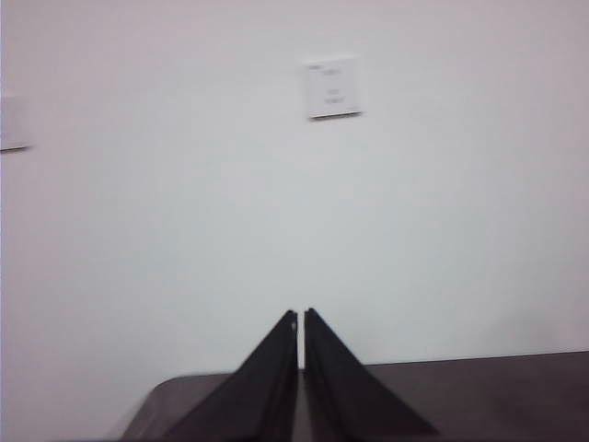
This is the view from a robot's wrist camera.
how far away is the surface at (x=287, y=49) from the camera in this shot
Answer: Its depth is about 74.7 cm.
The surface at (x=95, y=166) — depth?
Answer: 75.9 cm or so.
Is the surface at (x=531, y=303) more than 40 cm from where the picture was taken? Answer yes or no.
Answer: Yes
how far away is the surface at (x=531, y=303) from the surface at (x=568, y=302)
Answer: My estimate is 6.9 cm.
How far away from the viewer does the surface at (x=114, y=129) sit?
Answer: About 75.6 cm.
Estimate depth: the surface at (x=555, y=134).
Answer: Somewhere near 74.1 cm.
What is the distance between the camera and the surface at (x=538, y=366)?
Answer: About 76.0 cm.
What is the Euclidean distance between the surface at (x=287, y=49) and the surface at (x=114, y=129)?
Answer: It comes to 34.2 cm.
